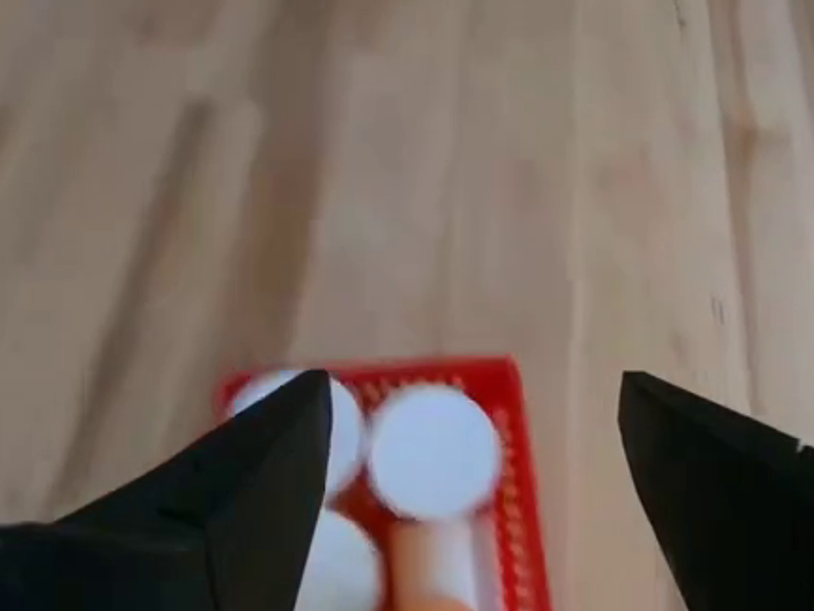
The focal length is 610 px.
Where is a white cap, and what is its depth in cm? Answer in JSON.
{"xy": [435, 444], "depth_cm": 20.8}
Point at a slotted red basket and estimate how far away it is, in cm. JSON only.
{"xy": [484, 378], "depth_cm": 23.2}
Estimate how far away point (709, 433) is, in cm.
7.9
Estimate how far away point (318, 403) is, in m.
0.10
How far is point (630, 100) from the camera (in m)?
0.36
